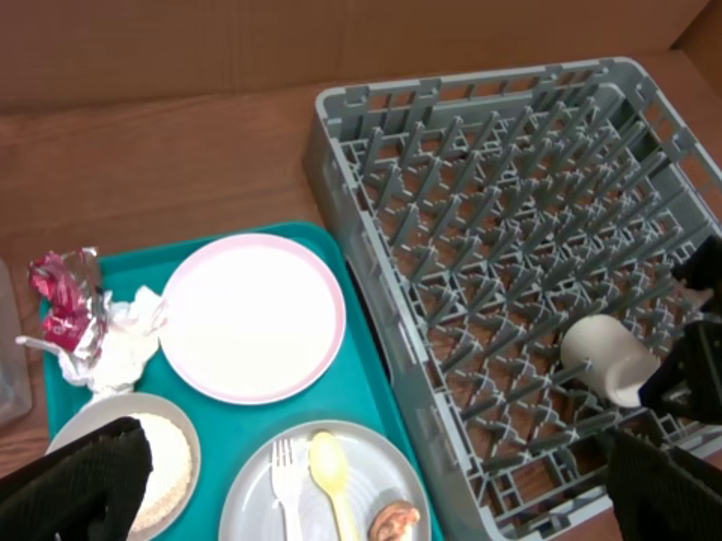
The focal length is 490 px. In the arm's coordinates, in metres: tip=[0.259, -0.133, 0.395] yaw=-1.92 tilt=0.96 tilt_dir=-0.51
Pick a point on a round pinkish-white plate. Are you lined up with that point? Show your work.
Round pinkish-white plate: pixel (253, 331)
Where the gripper would land if lowered straight down: (277, 511)
Offset right in the image ≈ -0.042 m
Offset up in the image ≈ 0.168 m
Image right, in the arm's axes = (cos(yaw), sin(yaw)) = (cos(-1.92), sin(-1.92)) = (-0.342, -0.940)
Image up, in the arm's axes = (-sin(yaw), cos(yaw)) = (0.940, -0.342)
Move = offset right × image right + offset up × image up = -0.042 × (-0.342, -0.940) + 0.168 × (0.940, -0.342) = (0.172, -0.018) m
Target = tip + move = (0.259, -0.133) + (0.172, -0.018) = (0.431, -0.151) m
Length of the move = √(0.172² + (-0.018)²) = 0.173 m
Lined up (within 0.02 m)? 0.173 ≥ 0.02, so no
